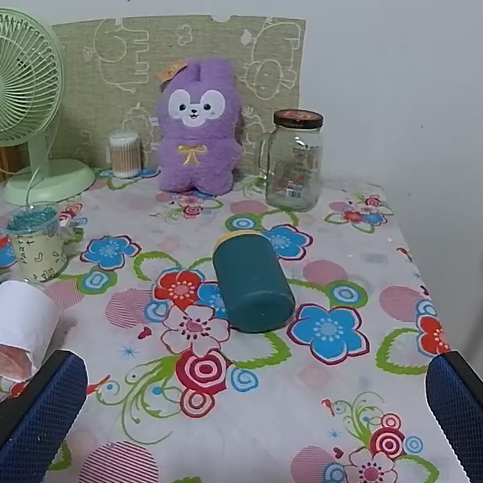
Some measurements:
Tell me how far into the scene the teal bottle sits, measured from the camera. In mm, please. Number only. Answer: 377
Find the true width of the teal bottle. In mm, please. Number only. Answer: 65
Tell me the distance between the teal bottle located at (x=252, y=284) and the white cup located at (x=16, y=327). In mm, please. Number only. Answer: 216
